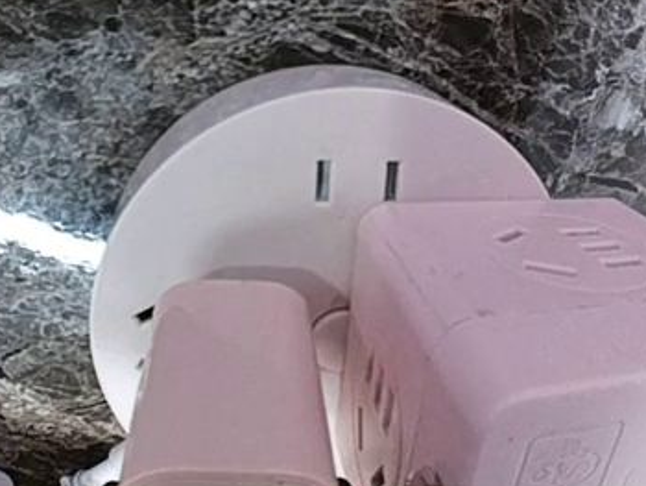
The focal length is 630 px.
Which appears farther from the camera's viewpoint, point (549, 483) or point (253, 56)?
point (253, 56)

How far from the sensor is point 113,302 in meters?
0.115

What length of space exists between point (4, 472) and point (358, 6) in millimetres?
159

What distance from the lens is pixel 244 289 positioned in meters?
0.109

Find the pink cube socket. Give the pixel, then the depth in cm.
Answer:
(556, 409), 6.4 cm

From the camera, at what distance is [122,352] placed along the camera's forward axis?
0.119 meters

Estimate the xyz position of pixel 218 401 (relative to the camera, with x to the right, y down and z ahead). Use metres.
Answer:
(-0.013, 0.021, 0.079)

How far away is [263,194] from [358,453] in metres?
0.048

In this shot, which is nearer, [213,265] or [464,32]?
[213,265]

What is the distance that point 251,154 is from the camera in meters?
0.108

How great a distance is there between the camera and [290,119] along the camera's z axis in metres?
0.107

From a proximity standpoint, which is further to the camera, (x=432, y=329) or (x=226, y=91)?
(x=226, y=91)

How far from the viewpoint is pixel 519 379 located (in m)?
0.066

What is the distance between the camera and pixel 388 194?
0.115 metres

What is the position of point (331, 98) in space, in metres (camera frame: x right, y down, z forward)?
(0.002, -0.024, 0.107)

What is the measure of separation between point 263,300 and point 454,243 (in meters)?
0.033

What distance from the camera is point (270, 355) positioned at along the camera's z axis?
0.090 m

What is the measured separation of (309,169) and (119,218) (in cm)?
3.5

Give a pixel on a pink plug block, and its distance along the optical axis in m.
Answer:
(224,444), 0.072 m
